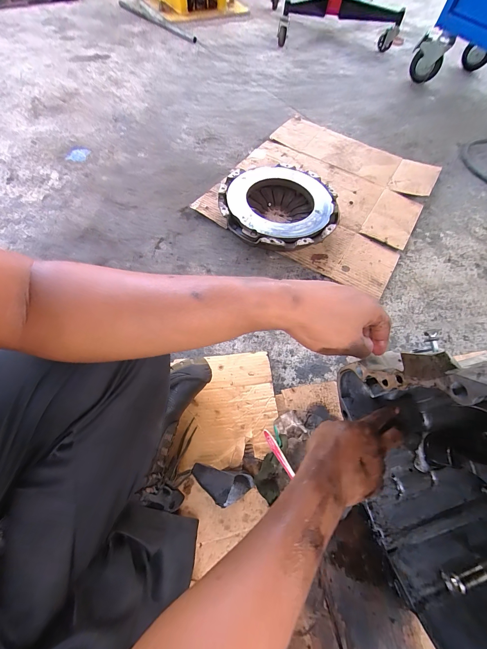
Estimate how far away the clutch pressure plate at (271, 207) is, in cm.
71.5
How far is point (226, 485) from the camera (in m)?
0.404
